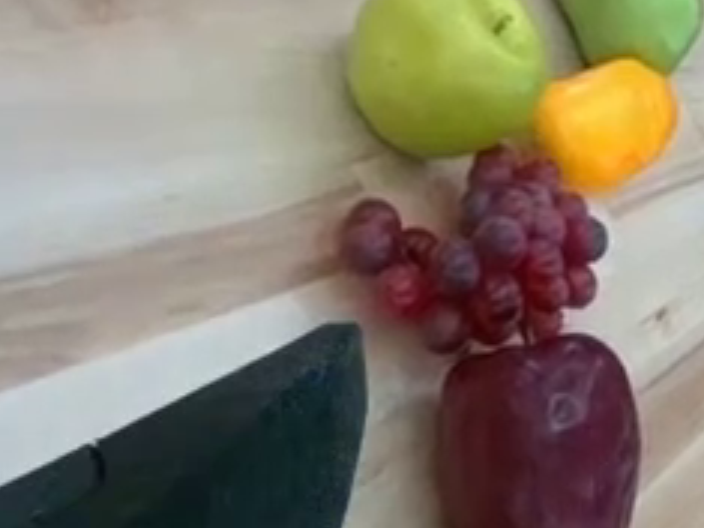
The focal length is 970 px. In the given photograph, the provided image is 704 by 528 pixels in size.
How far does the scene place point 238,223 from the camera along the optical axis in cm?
33.3

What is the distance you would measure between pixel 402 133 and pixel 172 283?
11.3 cm

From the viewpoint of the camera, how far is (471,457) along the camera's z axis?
1.025ft

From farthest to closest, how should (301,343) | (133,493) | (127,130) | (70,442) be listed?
(127,130) > (70,442) > (301,343) > (133,493)

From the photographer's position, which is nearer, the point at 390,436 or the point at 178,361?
the point at 178,361

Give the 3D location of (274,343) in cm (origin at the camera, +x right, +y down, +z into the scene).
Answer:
(-2.2, 2.4, 32.2)

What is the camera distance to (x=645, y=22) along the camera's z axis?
47.9 centimetres

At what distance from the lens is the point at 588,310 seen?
0.429 meters

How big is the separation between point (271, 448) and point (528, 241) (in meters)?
0.265

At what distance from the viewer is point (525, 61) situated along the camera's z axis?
0.369 m

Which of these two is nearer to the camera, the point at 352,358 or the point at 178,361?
the point at 352,358

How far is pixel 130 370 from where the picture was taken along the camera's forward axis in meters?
0.290

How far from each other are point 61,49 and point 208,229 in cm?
6.9

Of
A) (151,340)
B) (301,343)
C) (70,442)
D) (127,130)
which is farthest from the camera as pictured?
(127,130)

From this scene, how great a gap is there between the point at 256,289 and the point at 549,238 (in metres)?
0.104

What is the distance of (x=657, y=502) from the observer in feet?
1.325

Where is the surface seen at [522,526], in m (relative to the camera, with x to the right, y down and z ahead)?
(0.052, 0.080, 0.300)

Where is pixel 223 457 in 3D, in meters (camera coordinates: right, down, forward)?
(-0.009, 0.015, 0.081)

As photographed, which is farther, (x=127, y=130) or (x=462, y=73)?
(x=462, y=73)

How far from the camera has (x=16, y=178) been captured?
29.4 centimetres

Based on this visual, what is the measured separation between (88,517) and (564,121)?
371mm

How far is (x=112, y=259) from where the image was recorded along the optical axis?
0.986ft
